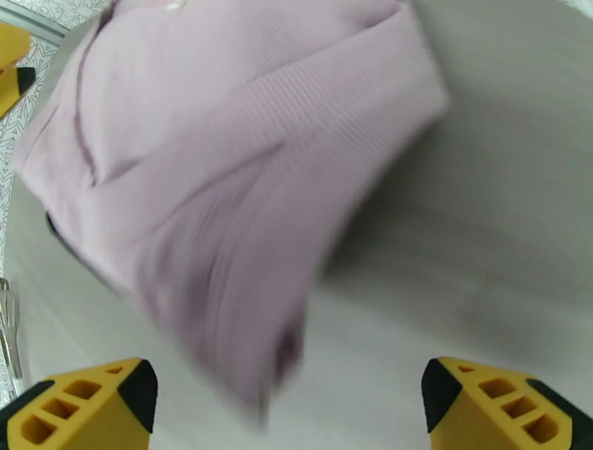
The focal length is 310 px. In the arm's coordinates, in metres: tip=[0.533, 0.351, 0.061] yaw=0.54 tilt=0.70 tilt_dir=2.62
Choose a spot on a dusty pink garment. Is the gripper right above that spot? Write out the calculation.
Dusty pink garment: at (194, 91)
Going straight down, the gripper lands at: (335, 350)
Error right in the image ~ -0.050 m
Error up in the image ~ 0.114 m
Image right, in the arm's axes = (cos(yaw), sin(yaw)) = (cos(0.54), sin(0.54)) = (0.858, 0.514)
Image up, in the arm's axes = (-sin(yaw), cos(yaw)) = (-0.514, 0.858)
Move = error right * image right + error up * image up = -0.050 * (0.858, 0.514) + 0.114 * (-0.514, 0.858) = (-0.101, 0.072) m
Target = tip + move = (0.533, 0.351) + (-0.101, 0.072) = (0.432, 0.423) m
Distance to move = sqrt((-0.101)**2 + 0.072**2) = 0.124 m
Lined up (within 0.02 m)? 0.124 >= 0.02, so no
